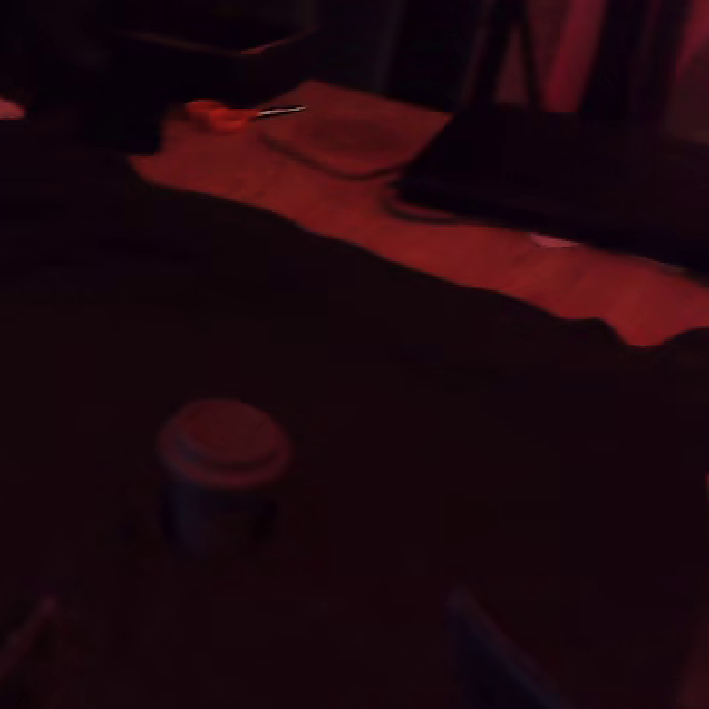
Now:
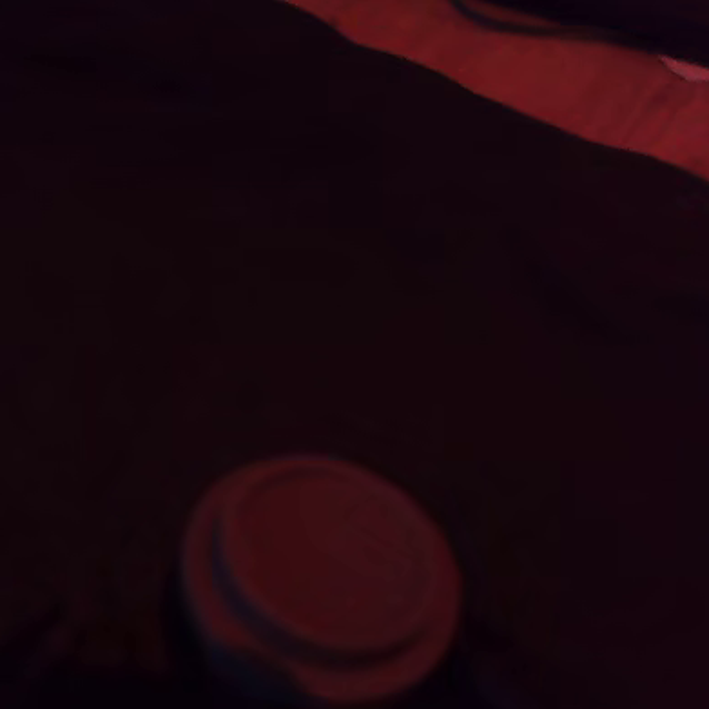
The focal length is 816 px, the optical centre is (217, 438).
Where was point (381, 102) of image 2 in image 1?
[318, 264]
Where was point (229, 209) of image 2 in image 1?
[216, 321]
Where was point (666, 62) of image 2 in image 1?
[532, 237]
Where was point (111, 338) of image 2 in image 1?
[141, 383]
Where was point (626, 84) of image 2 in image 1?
[496, 251]
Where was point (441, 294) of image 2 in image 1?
[338, 364]
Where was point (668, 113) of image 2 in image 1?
[522, 268]
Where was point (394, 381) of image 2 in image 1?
[302, 405]
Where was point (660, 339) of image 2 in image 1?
[471, 387]
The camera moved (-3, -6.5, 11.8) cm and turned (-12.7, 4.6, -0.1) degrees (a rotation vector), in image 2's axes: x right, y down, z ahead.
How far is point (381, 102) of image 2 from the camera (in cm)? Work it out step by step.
In image 1: (318, 264)
Lens distortion: small
With the camera's turn undone = (318, 264) rotated by (12.7, -4.6, 0.1) degrees = (257, 64)
Parallax in x = 257 - 381 = -124 px
Pixels from centre = 257 - 217 = 40 px
Depth = (focal length * move right - pixels from centre * move ahead) / parallax = (816 * (-3) - 40 * 11.8) / (-124) = (-2448 - 472) / (-124) = -2920 / (-124) = 23.5 cm
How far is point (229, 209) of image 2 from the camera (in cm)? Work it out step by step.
In image 1: (216, 321)
Lens distortion: small
With the camera's turn undone = (216, 321) rotated by (12.7, -4.6, 0.1) degrees = (148, 126)
Parallax in y = 126 - 209 = -83 px
Pixels from centre = 126 - 438 = -312 px
Depth = (focal length * move down - pixels from centre * move ahead) / parallax = (816 * (-6.5) - (-312) * 11.8) / (-83) = (-5304 - (-3681.6)) / (-83) = -1622.4 / (-83) = 19.5 cm
